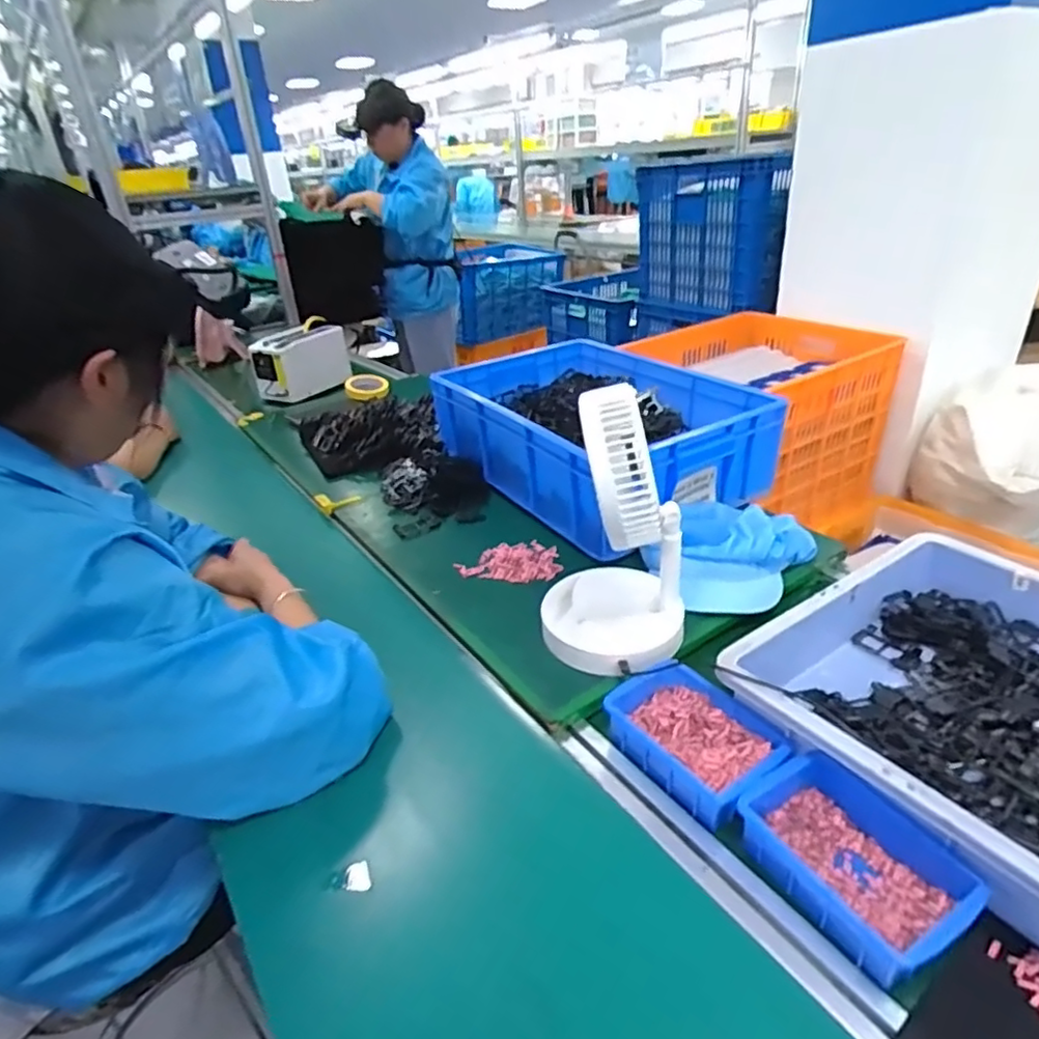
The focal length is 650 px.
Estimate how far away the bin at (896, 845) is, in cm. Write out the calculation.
Edge pixels: (771, 775), (950, 945)
Real span: about 18.9 cm
Span in pixels = sqrt((950 - 771)^2 + (945 - 775)^2) = 247 px
Distance = focal length * real span / span in pixels = 650 * 18.9 / 247 = 49.7 cm
